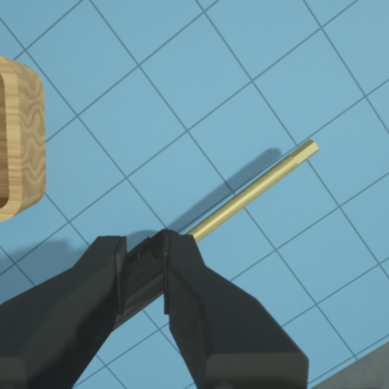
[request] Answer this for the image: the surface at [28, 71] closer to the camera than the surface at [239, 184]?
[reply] Yep.
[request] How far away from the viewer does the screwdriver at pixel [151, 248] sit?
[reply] Approx. 138mm.
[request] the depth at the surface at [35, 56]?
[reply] Approx. 138mm.
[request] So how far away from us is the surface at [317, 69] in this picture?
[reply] Approx. 145mm.
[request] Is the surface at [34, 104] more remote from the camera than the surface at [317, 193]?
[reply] Nope.
